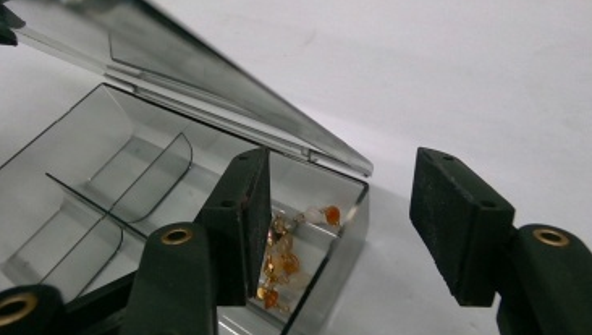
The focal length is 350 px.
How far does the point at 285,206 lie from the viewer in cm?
19.5

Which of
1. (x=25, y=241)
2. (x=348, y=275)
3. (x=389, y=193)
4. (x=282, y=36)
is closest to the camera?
(x=348, y=275)

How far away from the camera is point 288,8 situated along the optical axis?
314 mm

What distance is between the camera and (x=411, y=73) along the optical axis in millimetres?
237

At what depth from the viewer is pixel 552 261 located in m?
0.059

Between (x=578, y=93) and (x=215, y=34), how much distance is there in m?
0.274

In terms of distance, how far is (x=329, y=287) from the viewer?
142 millimetres

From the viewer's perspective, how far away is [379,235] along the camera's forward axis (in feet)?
0.576

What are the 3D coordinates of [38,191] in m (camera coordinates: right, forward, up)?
(-0.150, 0.211, -0.014)

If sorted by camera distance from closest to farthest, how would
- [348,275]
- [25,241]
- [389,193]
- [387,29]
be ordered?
[348,275]
[389,193]
[25,241]
[387,29]

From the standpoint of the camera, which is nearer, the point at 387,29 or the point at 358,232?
the point at 358,232

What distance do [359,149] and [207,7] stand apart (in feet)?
0.765

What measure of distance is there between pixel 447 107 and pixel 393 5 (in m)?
0.123

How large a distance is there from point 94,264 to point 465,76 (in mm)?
250

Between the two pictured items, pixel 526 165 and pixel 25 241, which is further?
pixel 25 241

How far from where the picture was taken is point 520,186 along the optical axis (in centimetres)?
17.5

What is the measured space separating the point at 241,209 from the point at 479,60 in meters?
0.224

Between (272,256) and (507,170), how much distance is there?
131 mm

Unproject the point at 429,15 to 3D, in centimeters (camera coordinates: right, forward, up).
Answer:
(10.6, 27.0, 12.0)

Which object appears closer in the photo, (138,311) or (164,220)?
(138,311)

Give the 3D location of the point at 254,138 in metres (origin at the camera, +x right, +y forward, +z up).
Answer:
(-0.019, 0.169, 0.014)

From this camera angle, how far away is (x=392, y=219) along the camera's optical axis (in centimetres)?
17.9

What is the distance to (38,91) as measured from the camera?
0.312 meters
